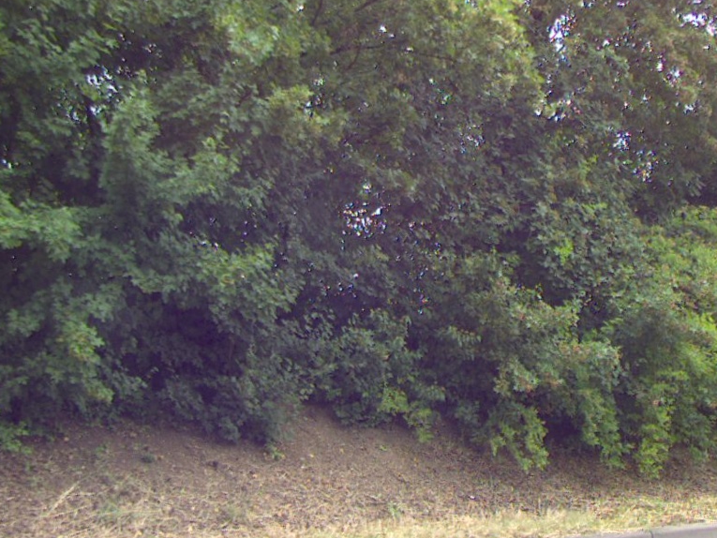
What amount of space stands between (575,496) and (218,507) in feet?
12.1

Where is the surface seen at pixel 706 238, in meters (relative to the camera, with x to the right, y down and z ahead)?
(4.06, -0.32, 11.27)

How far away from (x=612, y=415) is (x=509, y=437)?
1508 millimetres

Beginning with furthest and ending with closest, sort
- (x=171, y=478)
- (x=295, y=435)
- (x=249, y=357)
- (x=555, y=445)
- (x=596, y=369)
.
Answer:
(x=555, y=445), (x=596, y=369), (x=295, y=435), (x=249, y=357), (x=171, y=478)

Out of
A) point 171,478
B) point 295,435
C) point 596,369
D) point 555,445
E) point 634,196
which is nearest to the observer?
point 171,478

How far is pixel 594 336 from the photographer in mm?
8493

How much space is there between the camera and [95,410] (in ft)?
25.3

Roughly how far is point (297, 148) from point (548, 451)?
4.47 m

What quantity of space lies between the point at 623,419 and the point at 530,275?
71.3 inches

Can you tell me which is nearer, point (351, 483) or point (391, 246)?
point (351, 483)

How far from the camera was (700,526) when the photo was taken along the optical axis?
7.85 meters

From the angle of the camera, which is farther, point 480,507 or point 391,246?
point 391,246

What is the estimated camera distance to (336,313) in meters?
9.59

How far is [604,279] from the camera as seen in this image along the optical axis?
32.7 feet

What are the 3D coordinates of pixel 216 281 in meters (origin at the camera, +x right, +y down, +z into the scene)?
(-0.97, 0.08, 6.27)

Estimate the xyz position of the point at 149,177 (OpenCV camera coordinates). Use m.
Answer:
(-1.48, -0.62, 6.51)

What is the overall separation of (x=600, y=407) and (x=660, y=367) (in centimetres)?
77

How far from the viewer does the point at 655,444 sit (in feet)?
34.6

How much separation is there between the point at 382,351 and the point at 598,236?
276cm

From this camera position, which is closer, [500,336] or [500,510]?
[500,510]

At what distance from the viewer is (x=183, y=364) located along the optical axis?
8468mm

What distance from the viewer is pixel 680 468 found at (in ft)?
33.8

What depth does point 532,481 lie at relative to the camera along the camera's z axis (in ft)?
29.6
